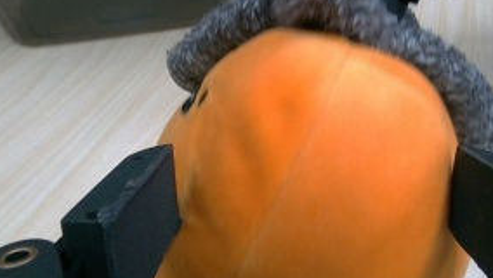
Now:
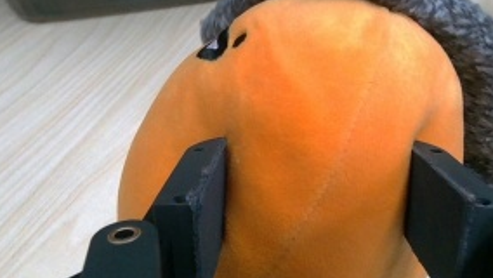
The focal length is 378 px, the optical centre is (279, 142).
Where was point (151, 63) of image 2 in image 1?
[147, 85]
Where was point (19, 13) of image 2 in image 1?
[15, 36]
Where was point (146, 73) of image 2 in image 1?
[142, 95]
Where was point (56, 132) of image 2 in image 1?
[54, 155]
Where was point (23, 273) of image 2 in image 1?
out of view
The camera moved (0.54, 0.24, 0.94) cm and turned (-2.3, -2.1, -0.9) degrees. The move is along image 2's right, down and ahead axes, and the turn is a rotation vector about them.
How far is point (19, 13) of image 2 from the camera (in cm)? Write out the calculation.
Same point in image 1: (15, 36)
Lens distortion: small
Without the rotation = (15, 36) rotated by (2.3, 2.1, 0.9) degrees = (34, 18)
Shift in x = 34 − 19 = 15 px
Pixels from centre = 34 − 279 = -245 px
Depth = (focal length × move right − pixels from centre × move ahead) / shift = (378 × 0.54 − (-245) × 0.94) / 15 = (204.12 − (-230.3)) / 15 = 434.42 / 15 = 29.0 cm
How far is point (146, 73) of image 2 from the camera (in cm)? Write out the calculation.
Same point in image 1: (142, 95)
Lens distortion: small
Without the rotation = (142, 95) rotated by (2.3, 2.1, 0.9) degrees = (158, 78)
Shift in x = 158 − 146 = 12 px
Pixels from centre = 158 − 279 = -121 px
Depth = (focal length × move right − pixels from centre × move ahead) / shift = (378 × 0.54 − (-121) × 0.94) / 12 = (204.12 − (-113.74)) / 12 = 317.86 / 12 = 26.5 cm
